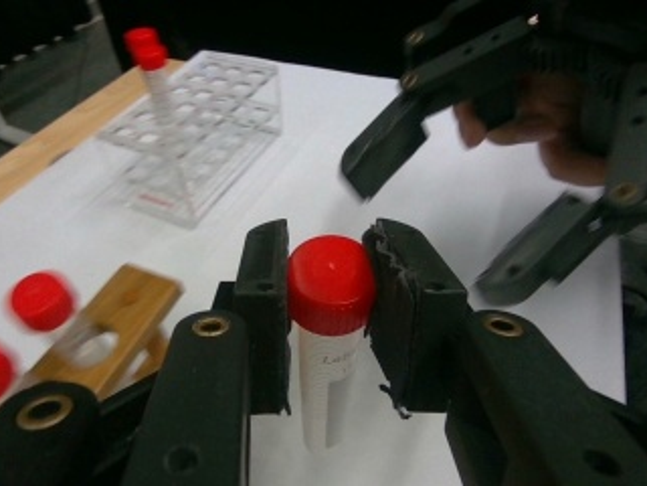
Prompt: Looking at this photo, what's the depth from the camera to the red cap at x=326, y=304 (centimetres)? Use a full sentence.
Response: The red cap at x=326, y=304 appears at a camera distance of 8.3 cm.

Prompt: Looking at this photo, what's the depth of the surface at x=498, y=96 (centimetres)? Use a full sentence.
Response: The surface at x=498, y=96 appears at a camera distance of 18.7 cm.

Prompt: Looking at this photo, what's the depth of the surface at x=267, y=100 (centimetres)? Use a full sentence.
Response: The surface at x=267, y=100 appears at a camera distance of 48.6 cm.

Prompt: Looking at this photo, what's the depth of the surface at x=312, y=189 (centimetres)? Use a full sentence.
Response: The surface at x=312, y=189 appears at a camera distance of 39.3 cm.

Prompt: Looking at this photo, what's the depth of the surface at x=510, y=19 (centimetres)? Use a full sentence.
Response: The surface at x=510, y=19 appears at a camera distance of 17.6 cm.

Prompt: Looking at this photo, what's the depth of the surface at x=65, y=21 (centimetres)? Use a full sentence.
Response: The surface at x=65, y=21 appears at a camera distance of 211.9 cm.

